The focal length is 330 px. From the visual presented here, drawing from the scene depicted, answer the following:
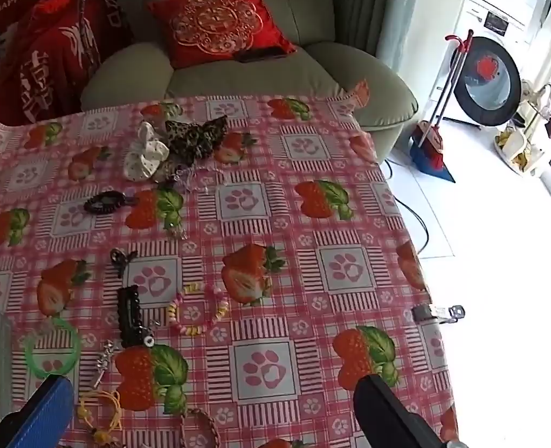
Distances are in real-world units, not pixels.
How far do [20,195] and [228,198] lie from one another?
0.368 metres

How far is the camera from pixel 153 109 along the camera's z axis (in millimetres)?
617

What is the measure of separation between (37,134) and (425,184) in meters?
1.516

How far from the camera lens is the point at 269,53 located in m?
1.010

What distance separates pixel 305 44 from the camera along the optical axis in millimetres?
1224

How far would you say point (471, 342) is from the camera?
3.377 ft

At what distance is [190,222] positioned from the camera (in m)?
0.454

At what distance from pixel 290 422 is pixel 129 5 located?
1.799 m

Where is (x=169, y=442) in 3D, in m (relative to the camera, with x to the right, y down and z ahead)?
(-0.104, 0.226, 0.277)

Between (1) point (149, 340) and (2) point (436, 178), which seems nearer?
(1) point (149, 340)

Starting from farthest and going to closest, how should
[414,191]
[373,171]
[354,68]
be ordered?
1. [414,191]
2. [354,68]
3. [373,171]

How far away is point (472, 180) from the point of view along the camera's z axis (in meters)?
1.590

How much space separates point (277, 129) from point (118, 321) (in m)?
0.433

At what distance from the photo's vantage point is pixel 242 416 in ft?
1.009

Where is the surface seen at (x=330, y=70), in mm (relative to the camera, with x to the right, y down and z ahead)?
(197, -504, 1002)

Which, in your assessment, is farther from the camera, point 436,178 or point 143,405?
point 436,178

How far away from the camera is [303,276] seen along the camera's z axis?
1.389ft

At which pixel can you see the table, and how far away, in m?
(275,250), 0.440 m
